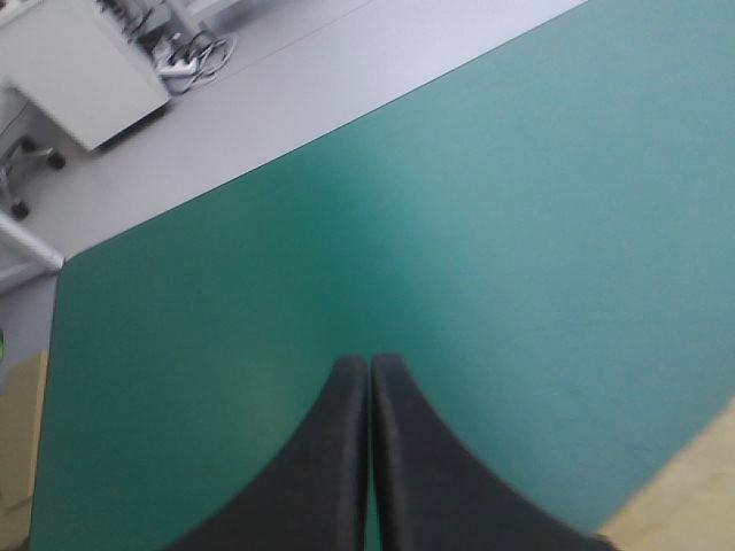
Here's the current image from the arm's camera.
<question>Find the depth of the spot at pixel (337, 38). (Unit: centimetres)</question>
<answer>~181.8cm.</answer>
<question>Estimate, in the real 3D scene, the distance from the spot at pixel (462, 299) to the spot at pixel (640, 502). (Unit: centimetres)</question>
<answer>~18.4cm.</answer>
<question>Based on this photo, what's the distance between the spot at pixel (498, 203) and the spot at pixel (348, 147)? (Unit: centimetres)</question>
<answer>~18.7cm.</answer>
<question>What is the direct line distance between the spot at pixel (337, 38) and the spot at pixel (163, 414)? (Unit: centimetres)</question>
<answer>~154.4cm.</answer>
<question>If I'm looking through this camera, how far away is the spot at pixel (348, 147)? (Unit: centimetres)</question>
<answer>~61.1cm.</answer>
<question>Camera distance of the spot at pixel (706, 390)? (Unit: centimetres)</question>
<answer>~36.8cm.</answer>
